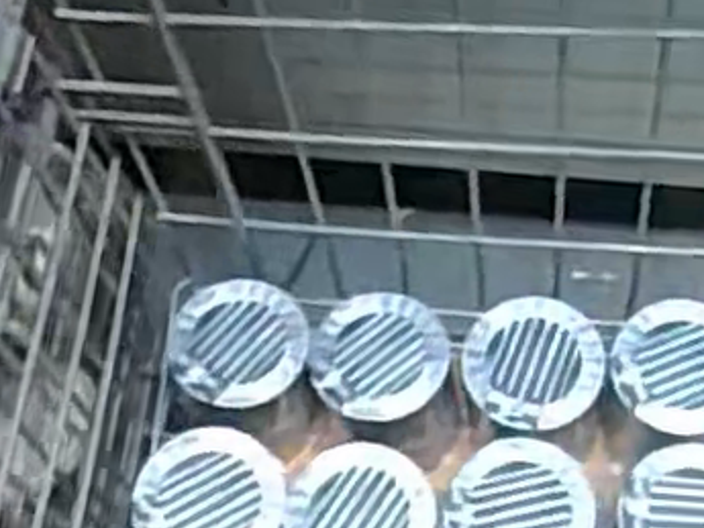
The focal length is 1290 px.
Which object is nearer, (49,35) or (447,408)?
(49,35)

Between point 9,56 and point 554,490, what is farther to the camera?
point 554,490

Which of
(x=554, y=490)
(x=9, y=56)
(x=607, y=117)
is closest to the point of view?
(x=9, y=56)

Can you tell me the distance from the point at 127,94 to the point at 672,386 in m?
0.36

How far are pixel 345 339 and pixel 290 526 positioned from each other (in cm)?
12.6

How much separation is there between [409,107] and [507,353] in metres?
0.23

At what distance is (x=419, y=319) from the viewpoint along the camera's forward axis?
0.82 m

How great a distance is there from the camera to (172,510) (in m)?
0.76

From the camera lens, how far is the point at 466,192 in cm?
101.5

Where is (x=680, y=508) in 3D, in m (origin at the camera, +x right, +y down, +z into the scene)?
(0.188, 0.141, 0.729)

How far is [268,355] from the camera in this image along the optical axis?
81.4 centimetres

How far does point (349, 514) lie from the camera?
29.73 inches

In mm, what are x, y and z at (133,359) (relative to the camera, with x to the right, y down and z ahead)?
(-150, 66, 909)

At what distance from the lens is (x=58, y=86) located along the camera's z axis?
0.71m

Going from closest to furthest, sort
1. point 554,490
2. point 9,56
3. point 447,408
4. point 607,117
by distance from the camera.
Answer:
point 9,56
point 554,490
point 447,408
point 607,117

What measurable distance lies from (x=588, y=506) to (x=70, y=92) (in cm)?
37.6

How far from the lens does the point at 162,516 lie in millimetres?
757

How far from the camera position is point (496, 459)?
75.8cm

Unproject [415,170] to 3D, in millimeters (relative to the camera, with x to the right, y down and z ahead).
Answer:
(50, -74, 1014)

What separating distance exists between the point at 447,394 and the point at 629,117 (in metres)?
0.26

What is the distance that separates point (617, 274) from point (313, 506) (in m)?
0.41

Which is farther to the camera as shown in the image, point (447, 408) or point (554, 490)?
point (447, 408)

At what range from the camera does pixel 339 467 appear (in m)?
0.77
